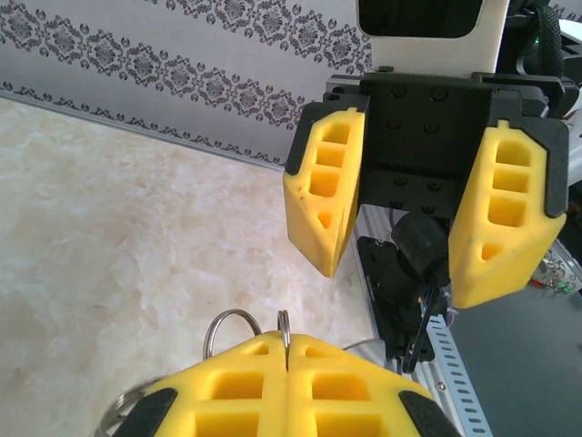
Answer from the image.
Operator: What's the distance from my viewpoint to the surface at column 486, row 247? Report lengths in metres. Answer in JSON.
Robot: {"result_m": 0.107}
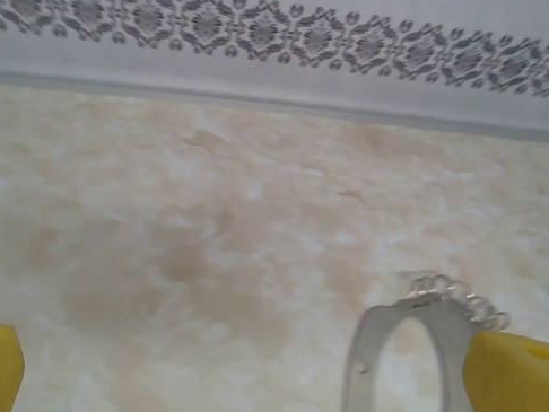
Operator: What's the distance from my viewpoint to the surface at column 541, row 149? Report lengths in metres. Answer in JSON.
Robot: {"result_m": 0.559}
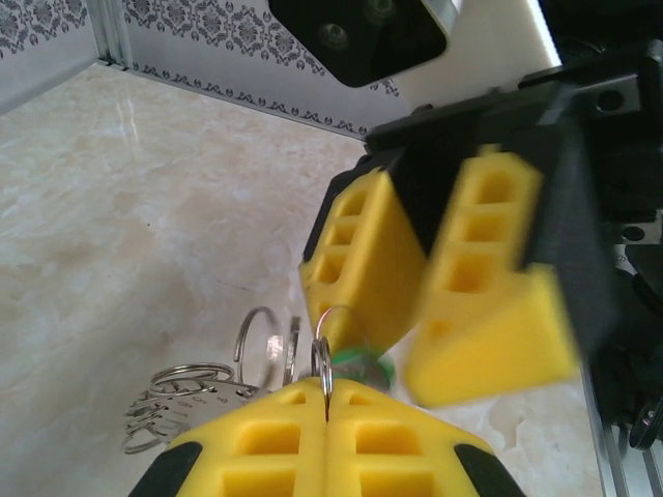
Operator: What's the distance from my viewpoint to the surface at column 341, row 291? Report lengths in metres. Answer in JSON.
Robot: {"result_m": 0.118}
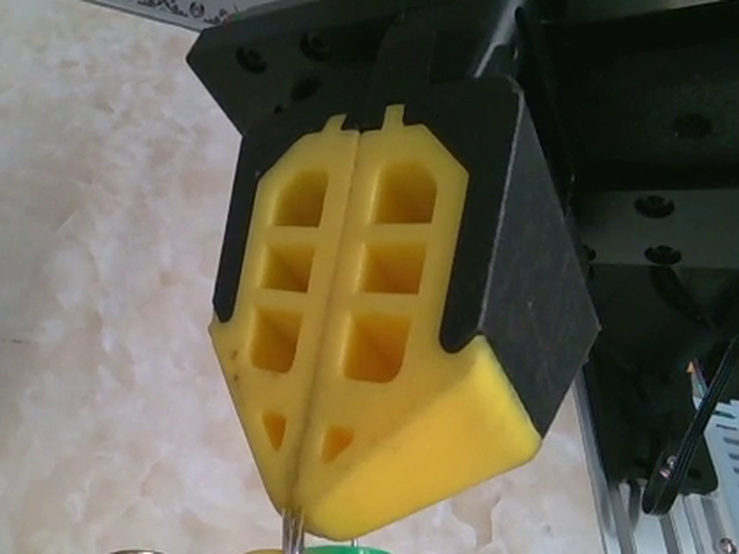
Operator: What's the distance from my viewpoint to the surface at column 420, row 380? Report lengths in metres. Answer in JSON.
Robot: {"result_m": 0.094}
